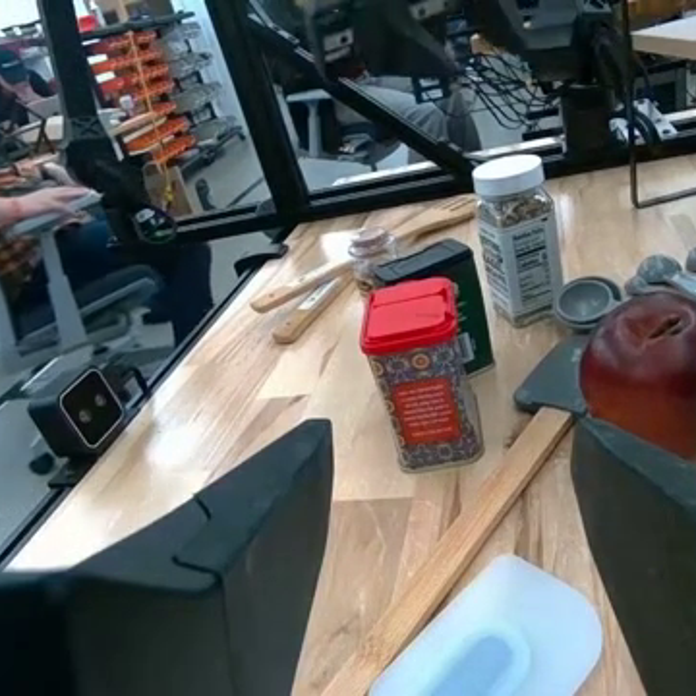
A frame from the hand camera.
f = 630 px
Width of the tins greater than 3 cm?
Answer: yes
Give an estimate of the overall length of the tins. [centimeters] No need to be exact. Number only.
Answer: 10
